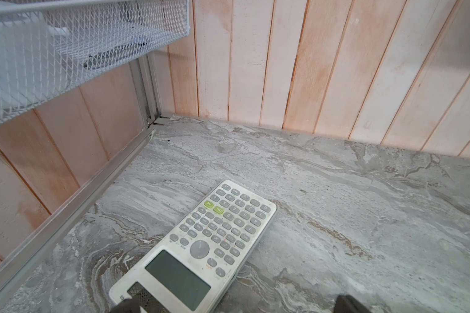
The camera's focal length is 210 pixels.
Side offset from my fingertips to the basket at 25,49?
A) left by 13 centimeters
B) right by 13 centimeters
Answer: A)
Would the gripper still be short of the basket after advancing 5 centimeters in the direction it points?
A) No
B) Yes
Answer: B)
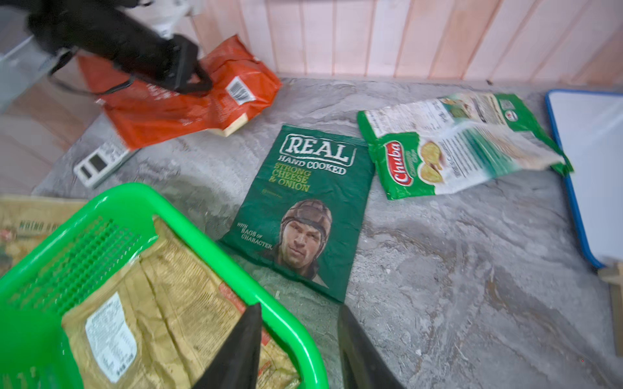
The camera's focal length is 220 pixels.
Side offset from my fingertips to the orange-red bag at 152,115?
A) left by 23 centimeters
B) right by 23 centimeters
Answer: A)
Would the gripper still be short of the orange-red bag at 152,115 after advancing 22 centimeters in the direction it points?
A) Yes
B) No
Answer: A)
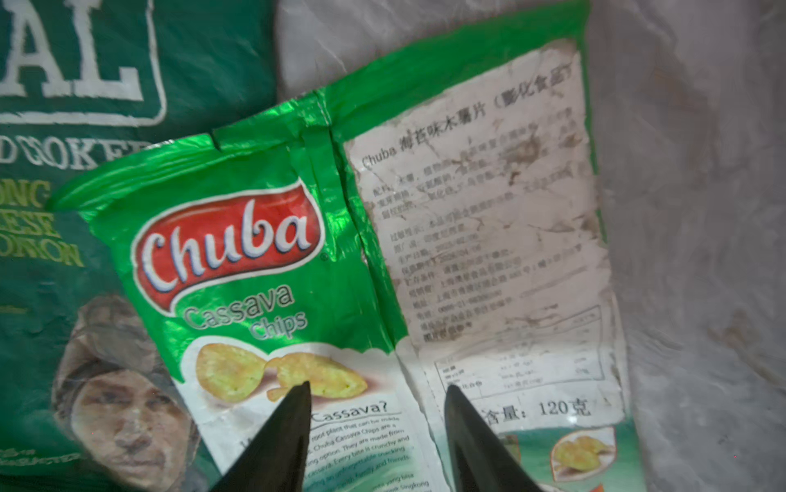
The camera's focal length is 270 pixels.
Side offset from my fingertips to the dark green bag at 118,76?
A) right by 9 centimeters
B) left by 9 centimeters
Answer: B)
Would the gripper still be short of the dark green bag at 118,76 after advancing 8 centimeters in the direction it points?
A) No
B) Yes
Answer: A)
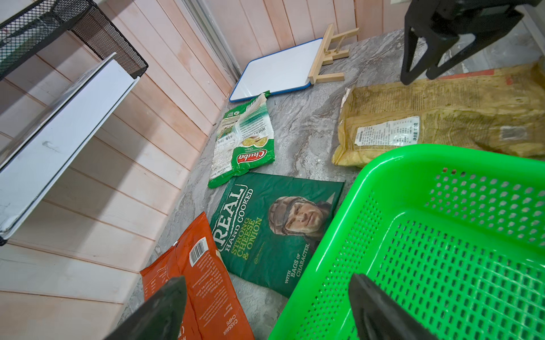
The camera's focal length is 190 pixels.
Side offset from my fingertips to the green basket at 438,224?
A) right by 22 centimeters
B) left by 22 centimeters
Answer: A)
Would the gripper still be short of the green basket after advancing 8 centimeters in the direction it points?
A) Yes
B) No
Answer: A)
